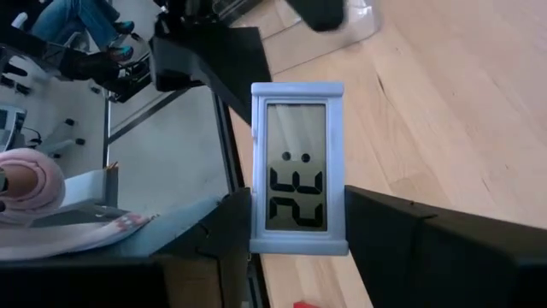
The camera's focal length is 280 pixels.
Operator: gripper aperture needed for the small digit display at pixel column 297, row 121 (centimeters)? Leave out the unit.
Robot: 2.1
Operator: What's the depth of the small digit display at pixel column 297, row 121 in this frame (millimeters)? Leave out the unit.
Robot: 104
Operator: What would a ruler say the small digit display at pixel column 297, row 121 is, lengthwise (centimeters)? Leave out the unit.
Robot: 4.6
